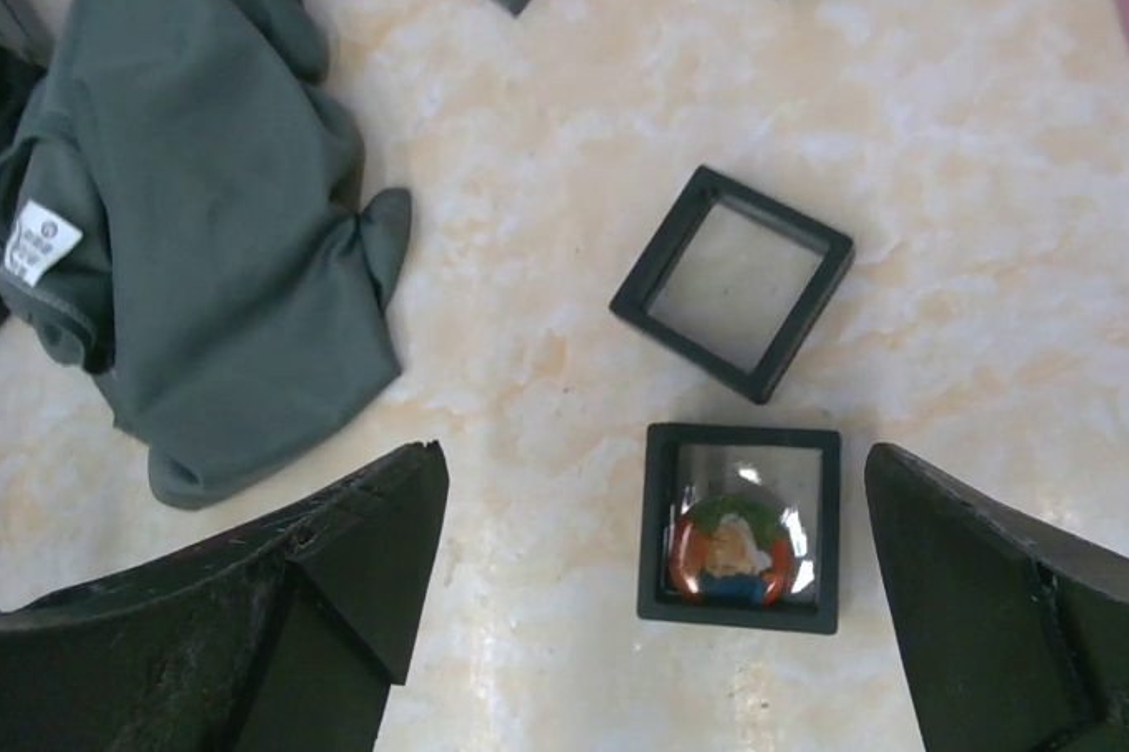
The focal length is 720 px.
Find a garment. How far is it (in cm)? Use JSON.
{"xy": [212, 297], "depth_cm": 30.4}
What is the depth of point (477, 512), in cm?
30.4
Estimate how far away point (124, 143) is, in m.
0.290
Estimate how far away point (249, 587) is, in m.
0.079
